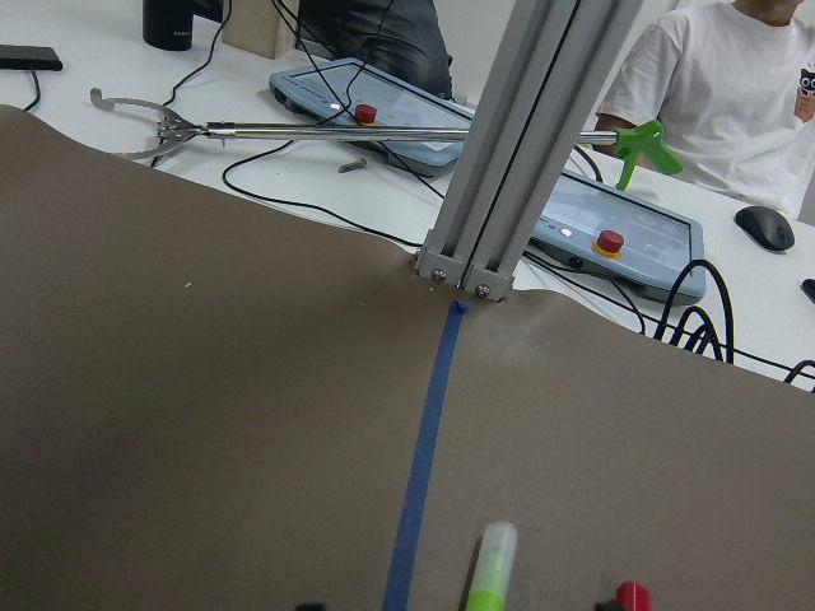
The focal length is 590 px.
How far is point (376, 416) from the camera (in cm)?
31.6
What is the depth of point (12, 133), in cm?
41.6
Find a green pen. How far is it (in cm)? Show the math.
Pixel: (497, 554)
Edges: (476, 564), (510, 570)
Apparent size = √((510 − 476)² + (570 − 564)²) = 35 px
Real size ≈ 1.6 cm
Distance = focal length × real size ÷ apparent size = 590 × 1.6 ÷ 35 = 27.0 cm
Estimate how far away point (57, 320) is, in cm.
30.7
